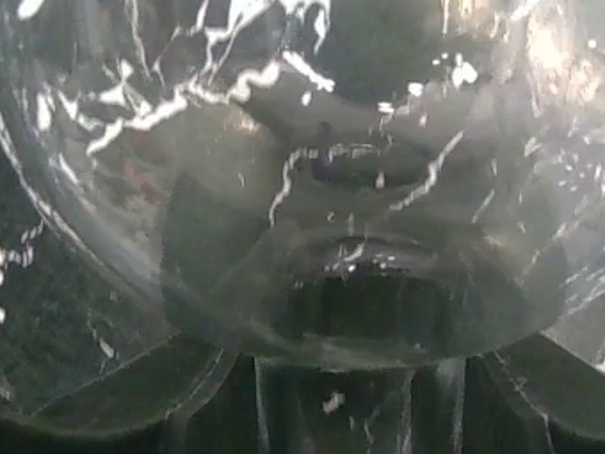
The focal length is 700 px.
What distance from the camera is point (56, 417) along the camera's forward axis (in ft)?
0.24

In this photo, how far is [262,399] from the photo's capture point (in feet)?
0.36

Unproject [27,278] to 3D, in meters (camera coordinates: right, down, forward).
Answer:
(-0.061, 0.011, 0.164)

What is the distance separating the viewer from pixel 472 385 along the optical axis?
0.10 meters

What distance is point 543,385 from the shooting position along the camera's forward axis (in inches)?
3.21

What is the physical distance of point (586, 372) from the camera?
0.283 feet

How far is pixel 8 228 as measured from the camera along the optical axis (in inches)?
6.31

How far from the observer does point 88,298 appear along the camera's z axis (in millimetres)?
164

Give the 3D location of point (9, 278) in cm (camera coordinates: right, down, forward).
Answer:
(-6.5, 1.1, 16.4)

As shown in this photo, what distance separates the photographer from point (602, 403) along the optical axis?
0.07 metres

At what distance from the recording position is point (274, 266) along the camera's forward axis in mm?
86
